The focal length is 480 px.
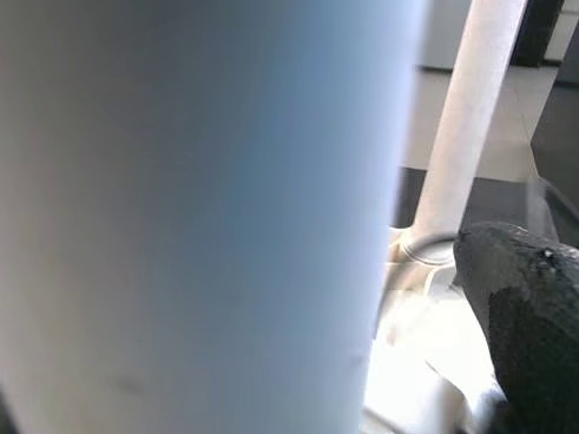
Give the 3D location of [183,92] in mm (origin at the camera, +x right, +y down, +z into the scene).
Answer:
(-12, -14, 54)

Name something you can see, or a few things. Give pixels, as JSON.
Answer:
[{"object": "leg", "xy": [164, 183]}]

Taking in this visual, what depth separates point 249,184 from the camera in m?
0.055

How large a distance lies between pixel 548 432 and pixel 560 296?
18 mm

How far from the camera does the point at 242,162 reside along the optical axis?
54 millimetres

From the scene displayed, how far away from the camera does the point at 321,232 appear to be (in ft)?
0.202

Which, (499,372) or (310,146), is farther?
(499,372)

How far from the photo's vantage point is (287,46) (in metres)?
0.050

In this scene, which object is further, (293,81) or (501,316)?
(501,316)

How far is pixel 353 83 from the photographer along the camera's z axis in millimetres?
55

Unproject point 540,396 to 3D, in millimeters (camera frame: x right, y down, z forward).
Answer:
(35, 25, 68)

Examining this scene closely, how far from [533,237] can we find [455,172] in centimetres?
33.3

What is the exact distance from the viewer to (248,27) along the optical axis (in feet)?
0.164

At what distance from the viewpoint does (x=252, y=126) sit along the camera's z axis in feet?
0.172

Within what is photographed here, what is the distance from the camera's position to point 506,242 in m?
0.081
